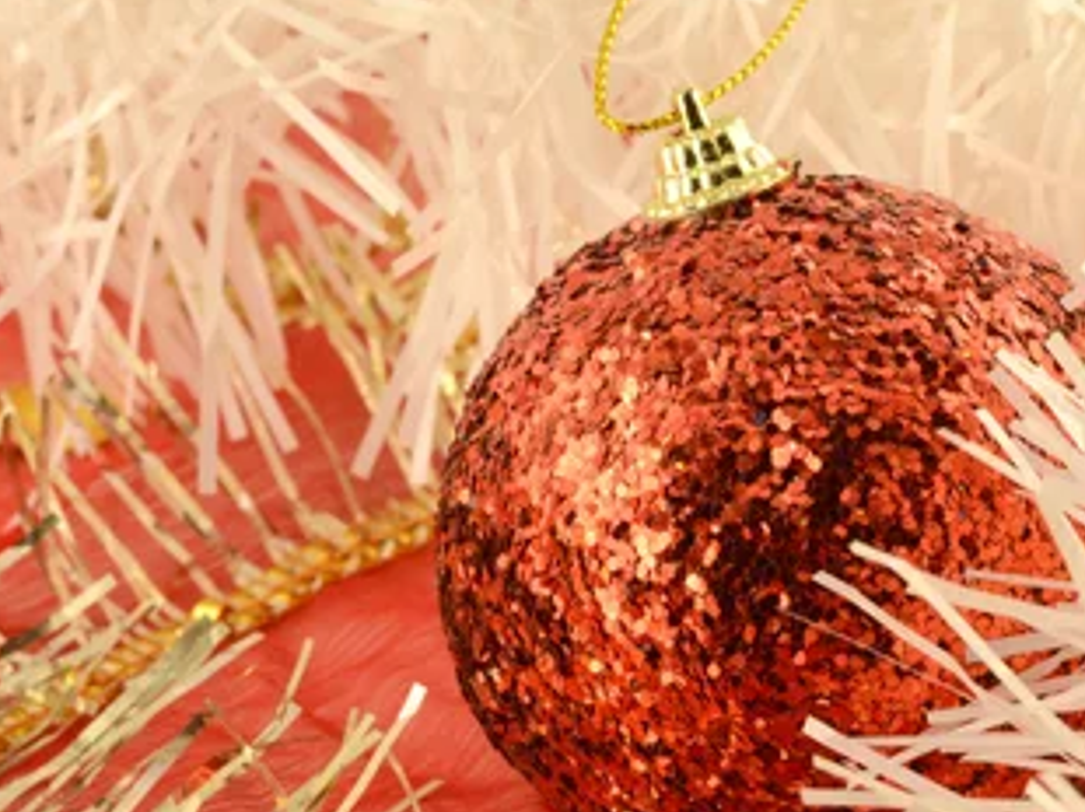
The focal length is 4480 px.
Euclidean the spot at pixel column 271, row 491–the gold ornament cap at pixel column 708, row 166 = 88mm
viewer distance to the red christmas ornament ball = 348mm
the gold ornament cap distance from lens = 369mm
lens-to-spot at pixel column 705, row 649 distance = 349mm
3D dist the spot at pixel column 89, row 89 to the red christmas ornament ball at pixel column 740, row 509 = 110mm
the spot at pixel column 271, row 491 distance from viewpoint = 447mm
